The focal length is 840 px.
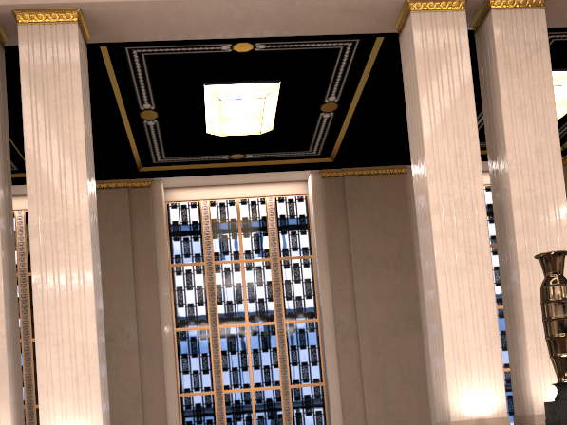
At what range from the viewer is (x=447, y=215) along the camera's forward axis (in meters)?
10.3

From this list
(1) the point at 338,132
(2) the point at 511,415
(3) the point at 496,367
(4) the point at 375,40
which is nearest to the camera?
(3) the point at 496,367

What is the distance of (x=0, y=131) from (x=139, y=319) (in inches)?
264

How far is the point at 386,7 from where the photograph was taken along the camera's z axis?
36.5ft

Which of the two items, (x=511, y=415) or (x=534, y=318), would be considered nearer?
(x=534, y=318)

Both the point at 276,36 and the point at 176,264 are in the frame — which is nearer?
the point at 276,36

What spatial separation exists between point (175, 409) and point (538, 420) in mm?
8273

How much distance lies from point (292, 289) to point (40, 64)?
27.3 ft

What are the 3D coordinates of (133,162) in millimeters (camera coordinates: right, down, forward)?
(-2815, -903, 16185)

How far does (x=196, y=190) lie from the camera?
17747 millimetres

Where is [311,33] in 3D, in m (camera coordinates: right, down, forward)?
(0.38, -2.33, 11.65)

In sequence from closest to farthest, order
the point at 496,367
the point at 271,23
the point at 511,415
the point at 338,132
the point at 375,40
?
the point at 496,367, the point at 271,23, the point at 375,40, the point at 338,132, the point at 511,415

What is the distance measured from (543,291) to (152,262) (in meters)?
9.54

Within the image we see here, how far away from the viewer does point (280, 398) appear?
16766 mm

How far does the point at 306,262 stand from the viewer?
57.6ft

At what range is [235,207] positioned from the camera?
1775 centimetres

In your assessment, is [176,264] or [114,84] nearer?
[114,84]

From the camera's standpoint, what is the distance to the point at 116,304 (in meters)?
16.4

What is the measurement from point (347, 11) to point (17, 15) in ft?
13.2

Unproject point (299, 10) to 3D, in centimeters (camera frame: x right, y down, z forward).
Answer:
(21, -248, 1104)

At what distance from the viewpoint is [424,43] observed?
10856mm

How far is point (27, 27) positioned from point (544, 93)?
6350mm

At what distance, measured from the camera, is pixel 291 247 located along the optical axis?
17625mm
